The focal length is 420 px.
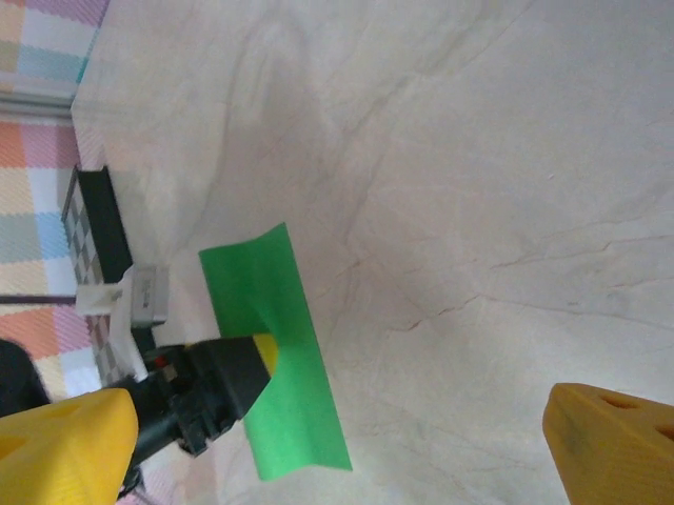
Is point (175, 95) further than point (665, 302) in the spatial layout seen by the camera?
Yes

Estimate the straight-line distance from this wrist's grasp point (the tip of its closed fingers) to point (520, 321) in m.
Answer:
0.133

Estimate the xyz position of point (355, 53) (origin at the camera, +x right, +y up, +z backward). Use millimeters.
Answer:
(14, 120, -246)

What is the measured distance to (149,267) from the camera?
0.291 meters

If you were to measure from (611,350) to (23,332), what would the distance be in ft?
2.764

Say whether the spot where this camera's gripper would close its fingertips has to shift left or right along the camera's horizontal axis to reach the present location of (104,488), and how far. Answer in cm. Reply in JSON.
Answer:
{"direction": "left", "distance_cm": 4.8}

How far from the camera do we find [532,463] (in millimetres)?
197

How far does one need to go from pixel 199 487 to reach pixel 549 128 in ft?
1.812

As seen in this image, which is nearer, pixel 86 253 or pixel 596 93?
pixel 596 93

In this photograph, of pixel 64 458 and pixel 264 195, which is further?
pixel 264 195

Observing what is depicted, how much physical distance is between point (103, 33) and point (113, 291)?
1.531 feet

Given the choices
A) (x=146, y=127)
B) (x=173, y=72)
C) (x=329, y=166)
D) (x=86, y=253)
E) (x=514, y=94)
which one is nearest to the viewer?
(x=514, y=94)

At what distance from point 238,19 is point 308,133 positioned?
0.128 m

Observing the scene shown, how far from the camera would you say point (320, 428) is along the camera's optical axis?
0.317 meters

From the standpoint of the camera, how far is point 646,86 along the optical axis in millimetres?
149

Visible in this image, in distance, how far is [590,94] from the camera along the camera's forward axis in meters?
0.162

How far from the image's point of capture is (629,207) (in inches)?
6.18

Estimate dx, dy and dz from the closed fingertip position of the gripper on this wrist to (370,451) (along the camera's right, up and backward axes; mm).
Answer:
(24, -100, -187)

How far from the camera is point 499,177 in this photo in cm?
19.2

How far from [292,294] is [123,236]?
0.397 metres

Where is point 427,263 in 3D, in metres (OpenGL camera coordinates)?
(0.052, -0.005, -0.228)

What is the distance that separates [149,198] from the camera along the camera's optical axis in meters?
0.519

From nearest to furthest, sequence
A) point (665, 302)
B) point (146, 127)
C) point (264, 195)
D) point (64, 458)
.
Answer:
point (64, 458), point (665, 302), point (264, 195), point (146, 127)

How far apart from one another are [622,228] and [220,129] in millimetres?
317

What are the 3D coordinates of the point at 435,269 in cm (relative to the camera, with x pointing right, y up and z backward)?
(5.6, -0.9, -22.4)

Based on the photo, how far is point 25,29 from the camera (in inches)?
23.86

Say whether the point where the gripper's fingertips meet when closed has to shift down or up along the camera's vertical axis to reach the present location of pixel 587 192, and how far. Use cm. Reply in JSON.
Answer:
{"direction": "up", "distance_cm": 6.0}
